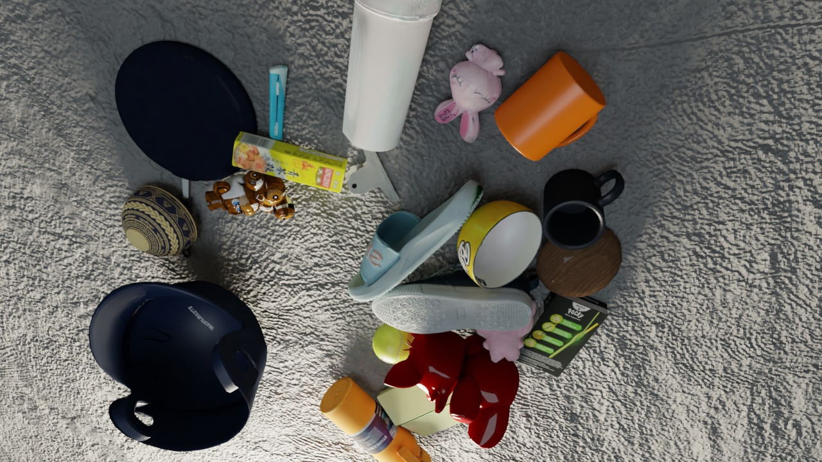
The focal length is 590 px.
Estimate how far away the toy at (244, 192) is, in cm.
81.7
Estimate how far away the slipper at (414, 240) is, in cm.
78.6
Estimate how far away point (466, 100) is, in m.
0.66
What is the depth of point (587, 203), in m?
0.68
